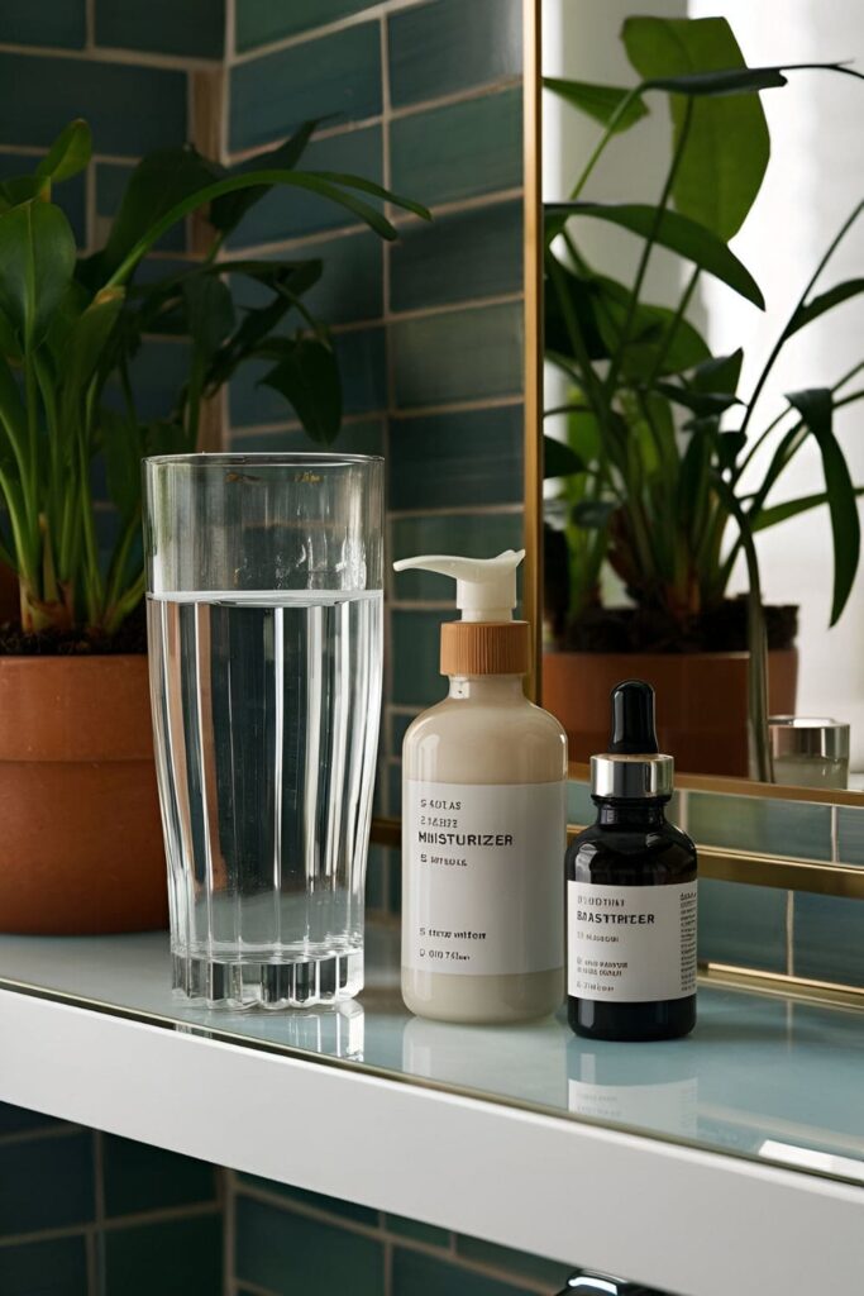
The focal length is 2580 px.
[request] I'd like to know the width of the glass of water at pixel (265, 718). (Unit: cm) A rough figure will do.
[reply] 7 cm
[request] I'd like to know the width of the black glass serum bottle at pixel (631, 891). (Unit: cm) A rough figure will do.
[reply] 3 cm
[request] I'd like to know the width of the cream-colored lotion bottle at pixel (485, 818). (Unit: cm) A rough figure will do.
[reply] 5 cm
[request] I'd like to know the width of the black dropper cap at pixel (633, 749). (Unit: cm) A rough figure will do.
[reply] 2 cm
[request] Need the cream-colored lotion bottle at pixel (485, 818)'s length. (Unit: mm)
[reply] 130 mm
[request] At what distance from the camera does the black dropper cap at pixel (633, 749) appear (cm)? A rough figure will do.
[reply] 72 cm
